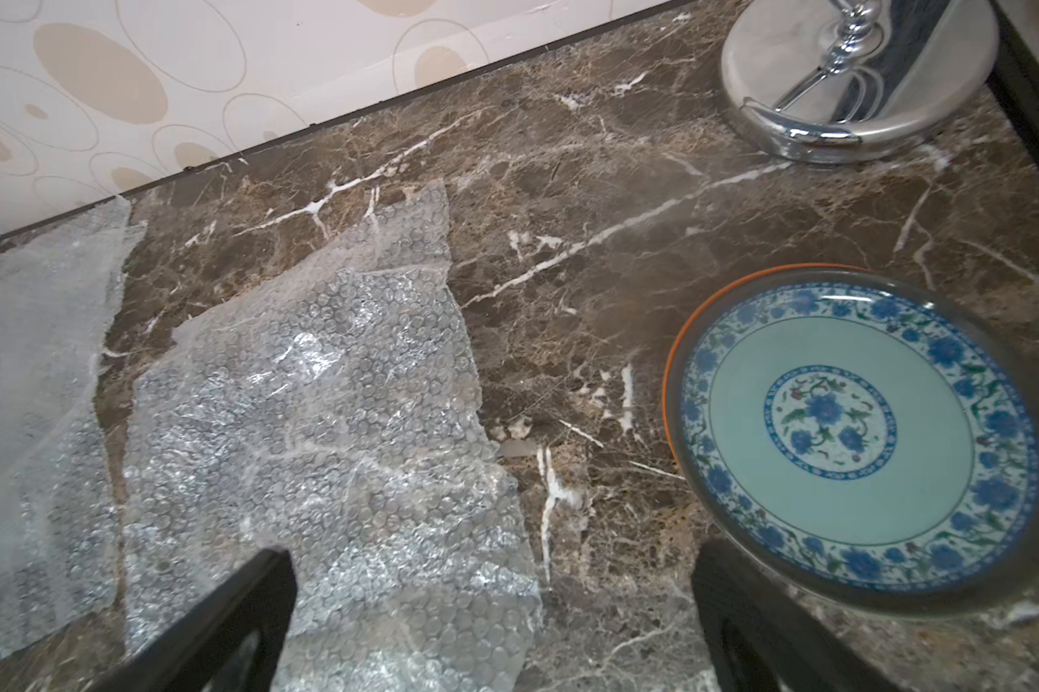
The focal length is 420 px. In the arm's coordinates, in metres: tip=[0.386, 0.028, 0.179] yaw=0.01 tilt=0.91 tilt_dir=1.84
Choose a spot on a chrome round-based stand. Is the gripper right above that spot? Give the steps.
Chrome round-based stand: at (852, 70)
Where the gripper would land: (584, 538)
Error right in the image ≈ 0.191 m
Error up in the image ≈ 0.253 m
Image right, in the arm's axes = (cos(yaw), sin(yaw)) = (cos(0.01), sin(0.01)) = (1.000, 0.010)
Image up, in the arm's axes = (-sin(yaw), cos(yaw)) = (-0.010, 1.000)
Move = error right · image right + error up · image up = 0.191 · (1.000, 0.010) + 0.253 · (-0.010, 1.000) = (0.188, 0.255) m
New position = tip + move = (0.386, 0.028) + (0.188, 0.255) = (0.574, 0.283) m
Distance to move = √(0.188² + 0.255²) = 0.317 m
Lined up (within 0.02 m)? 0.317 ≥ 0.02, so no
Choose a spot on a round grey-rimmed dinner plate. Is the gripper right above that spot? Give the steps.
Round grey-rimmed dinner plate: at (852, 436)
Where the gripper would land: (584, 538)
Error right in the image ≈ 0.134 m
Error up in the image ≈ 0.045 m
Image right, in the arm's axes = (cos(yaw), sin(yaw)) = (cos(0.01), sin(0.01)) = (1.000, 0.010)
Image up, in the arm's axes = (-sin(yaw), cos(yaw)) = (-0.010, 1.000)
Move = error right · image right + error up · image up = 0.134 · (1.000, 0.010) + 0.045 · (-0.010, 1.000) = (0.134, 0.046) m
New position = tip + move = (0.386, 0.028) + (0.134, 0.046) = (0.520, 0.074) m
Distance to move = √(0.134² + 0.046²) = 0.142 m
Lined up (within 0.02 m)? 0.142 ≥ 0.02, so no
